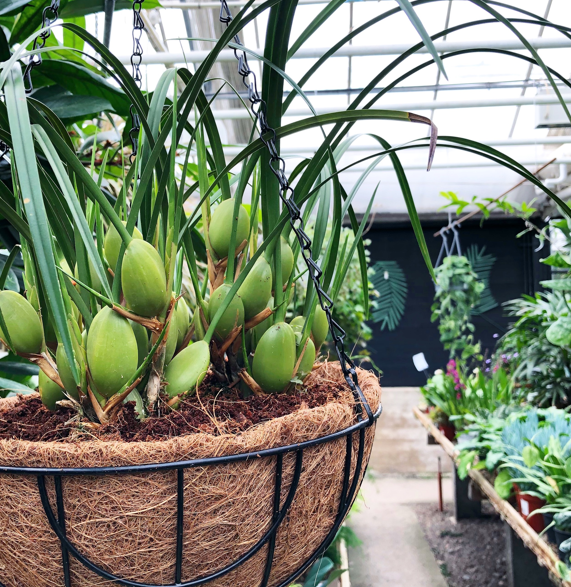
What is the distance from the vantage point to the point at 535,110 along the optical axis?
12.1 ft

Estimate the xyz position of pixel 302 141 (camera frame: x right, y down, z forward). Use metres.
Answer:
(0.17, -1.49, 5.66)

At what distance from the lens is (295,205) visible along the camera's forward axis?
0.45 metres

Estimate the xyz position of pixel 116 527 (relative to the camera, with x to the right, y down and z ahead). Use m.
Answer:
(-0.10, 0.14, 0.36)

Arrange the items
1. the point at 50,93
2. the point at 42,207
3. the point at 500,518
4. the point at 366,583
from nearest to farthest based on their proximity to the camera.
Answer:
1. the point at 42,207
2. the point at 50,93
3. the point at 366,583
4. the point at 500,518

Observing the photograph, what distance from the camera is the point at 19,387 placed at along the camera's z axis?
0.82 m

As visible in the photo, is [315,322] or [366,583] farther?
[366,583]

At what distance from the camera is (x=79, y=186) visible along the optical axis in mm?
516

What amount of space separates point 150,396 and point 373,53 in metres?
2.48

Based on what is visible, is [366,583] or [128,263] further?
[366,583]

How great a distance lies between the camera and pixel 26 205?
0.98ft

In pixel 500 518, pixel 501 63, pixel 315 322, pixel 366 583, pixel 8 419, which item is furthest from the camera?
pixel 501 63

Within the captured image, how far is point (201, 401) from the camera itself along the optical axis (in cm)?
46

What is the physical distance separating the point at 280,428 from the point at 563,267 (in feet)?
9.28

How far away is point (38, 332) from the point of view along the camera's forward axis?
0.43m

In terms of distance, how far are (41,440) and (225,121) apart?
484 centimetres

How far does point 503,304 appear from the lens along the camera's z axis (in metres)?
4.27

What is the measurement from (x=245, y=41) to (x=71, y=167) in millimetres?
4934

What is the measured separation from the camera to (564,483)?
1.93 meters

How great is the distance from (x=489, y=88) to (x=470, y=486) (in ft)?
10.2

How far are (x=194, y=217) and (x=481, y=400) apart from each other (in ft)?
10.1

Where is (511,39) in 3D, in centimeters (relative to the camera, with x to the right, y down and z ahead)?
(110, -124, 283)

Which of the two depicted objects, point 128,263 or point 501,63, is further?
point 501,63
